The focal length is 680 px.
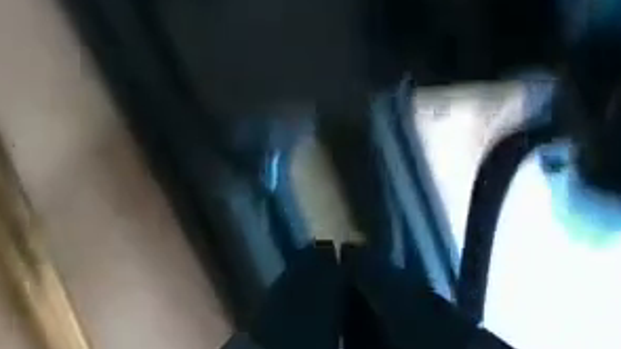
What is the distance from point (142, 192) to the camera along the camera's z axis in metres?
0.148

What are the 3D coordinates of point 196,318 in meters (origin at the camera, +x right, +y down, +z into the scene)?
(-0.027, 0.034, 0.161)

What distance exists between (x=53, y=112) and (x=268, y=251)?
0.058m

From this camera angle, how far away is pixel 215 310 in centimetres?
16.6

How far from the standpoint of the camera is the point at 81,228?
13.7 centimetres

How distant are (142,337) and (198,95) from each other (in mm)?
56

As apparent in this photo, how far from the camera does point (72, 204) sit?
5.32 inches

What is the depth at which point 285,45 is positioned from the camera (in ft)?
0.366

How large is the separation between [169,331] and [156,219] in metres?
0.026

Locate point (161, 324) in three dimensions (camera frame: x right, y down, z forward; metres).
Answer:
(-0.034, 0.034, 0.153)

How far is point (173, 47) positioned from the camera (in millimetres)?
126

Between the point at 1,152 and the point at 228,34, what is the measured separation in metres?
0.048

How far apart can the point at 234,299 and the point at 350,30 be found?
8.8 centimetres

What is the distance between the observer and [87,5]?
12.8cm

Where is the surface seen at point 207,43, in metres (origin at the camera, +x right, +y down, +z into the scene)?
(-0.019, -0.023, 0.121)

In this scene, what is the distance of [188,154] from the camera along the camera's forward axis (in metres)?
0.144

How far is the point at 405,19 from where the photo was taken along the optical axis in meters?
0.095

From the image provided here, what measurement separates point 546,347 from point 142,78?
0.774 ft
